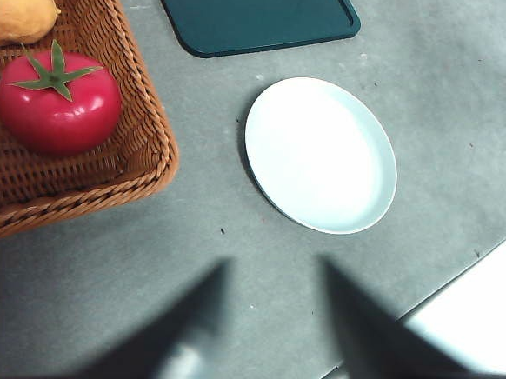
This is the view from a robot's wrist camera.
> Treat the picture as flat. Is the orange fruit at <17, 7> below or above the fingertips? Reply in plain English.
In the picture, the orange fruit at <17, 7> is above the fingertips.
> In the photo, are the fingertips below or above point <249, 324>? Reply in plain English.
The fingertips appear above point <249, 324> in the photo.
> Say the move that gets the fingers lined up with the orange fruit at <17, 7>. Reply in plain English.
Slide 20.1 cm to the left and 8.3 cm up.
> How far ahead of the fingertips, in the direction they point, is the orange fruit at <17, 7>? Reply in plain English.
22.5 cm along the approach axis.
